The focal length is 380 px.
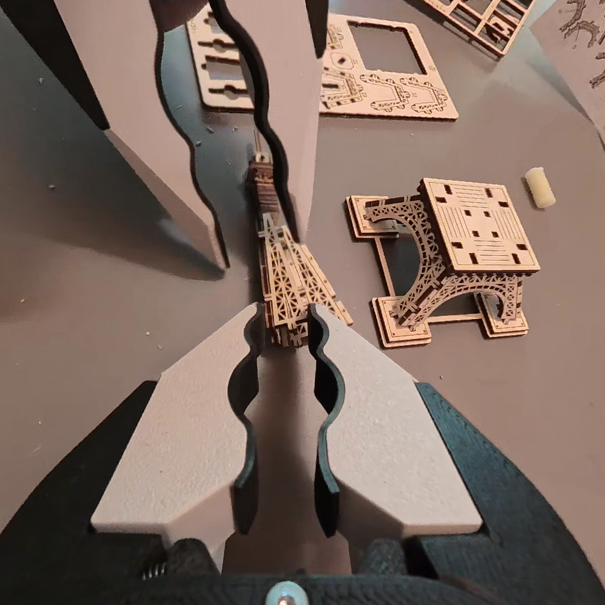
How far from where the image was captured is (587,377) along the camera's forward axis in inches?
8.02

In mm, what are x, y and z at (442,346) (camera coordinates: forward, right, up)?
(188, 68, -24)

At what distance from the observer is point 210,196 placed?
0.19 meters

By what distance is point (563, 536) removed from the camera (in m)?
0.06

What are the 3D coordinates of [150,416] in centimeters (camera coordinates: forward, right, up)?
(8.0, -3.4, -2.6)

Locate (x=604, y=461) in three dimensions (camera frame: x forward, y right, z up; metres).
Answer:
(0.183, 0.145, -0.079)

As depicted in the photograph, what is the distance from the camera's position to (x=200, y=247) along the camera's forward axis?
0.16 meters

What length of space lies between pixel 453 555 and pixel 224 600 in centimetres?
3.5

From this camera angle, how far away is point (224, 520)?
0.218 ft

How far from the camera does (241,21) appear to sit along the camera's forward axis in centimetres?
12.7

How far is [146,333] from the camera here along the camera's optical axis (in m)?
0.15

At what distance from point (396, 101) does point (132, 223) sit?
0.18 m

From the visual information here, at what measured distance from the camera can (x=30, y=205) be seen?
162 millimetres

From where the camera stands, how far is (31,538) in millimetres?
55
